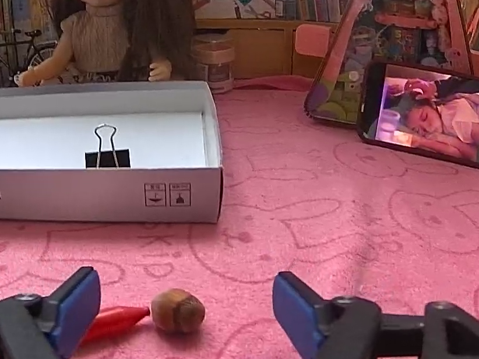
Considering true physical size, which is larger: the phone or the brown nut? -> phone
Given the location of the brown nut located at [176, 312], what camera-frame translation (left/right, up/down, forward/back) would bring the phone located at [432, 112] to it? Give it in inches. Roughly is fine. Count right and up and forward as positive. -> [-9, -4, -7]
